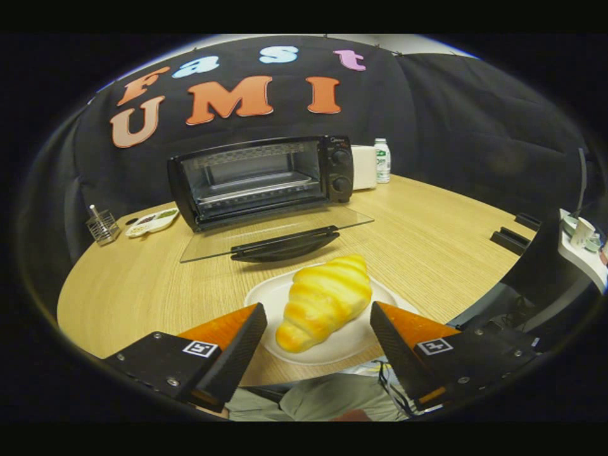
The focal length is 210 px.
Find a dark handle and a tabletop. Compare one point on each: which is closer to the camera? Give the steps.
Dark handle: pixel (285, 245), depth ~ 25.5 cm
Tabletop: pixel (433, 234), depth ~ 33.0 cm
Comparison: 25.5 < 33.0
Answer: dark handle
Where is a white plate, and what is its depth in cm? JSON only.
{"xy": [351, 345], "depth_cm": 16.0}
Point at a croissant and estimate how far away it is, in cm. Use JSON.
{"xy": [323, 301], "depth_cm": 15.3}
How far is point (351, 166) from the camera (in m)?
0.399
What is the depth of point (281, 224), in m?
0.390
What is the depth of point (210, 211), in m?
0.367
